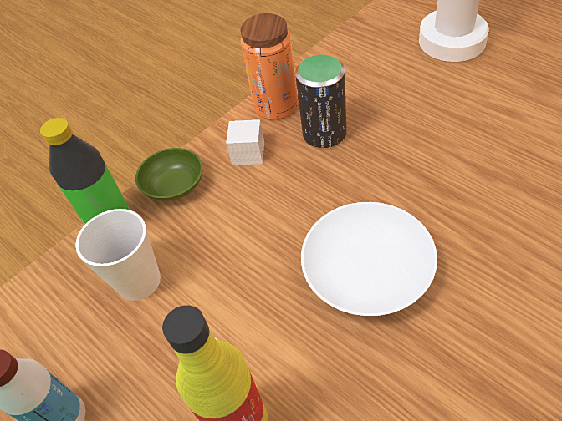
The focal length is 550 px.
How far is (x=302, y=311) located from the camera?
649 mm

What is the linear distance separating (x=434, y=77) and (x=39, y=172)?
4.810 feet

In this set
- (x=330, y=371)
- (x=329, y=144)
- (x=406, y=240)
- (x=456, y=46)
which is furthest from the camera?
(x=456, y=46)

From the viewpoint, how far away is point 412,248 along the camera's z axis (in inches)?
26.35

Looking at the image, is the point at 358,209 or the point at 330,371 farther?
the point at 358,209

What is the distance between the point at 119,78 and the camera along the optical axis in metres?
2.168

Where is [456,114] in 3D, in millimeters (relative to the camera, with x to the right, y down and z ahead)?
(265, -145, 821)

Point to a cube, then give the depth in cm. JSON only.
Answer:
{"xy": [245, 142], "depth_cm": 77.1}

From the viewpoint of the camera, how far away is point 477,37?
0.875 metres

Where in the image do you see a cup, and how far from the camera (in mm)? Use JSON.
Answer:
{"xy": [114, 245], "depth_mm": 683}

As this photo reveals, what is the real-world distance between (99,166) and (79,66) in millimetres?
1765

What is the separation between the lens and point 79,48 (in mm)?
2322

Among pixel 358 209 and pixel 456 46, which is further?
pixel 456 46

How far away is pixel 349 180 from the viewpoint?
766 mm

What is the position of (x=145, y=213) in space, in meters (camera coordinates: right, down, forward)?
(-0.185, 0.004, 0.771)

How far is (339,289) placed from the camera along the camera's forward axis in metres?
0.655

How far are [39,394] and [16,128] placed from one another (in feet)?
5.760

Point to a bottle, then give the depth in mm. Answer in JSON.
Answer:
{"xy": [80, 172], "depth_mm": 646}

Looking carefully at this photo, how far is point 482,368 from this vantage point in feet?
1.906

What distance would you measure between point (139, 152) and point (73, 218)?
313mm
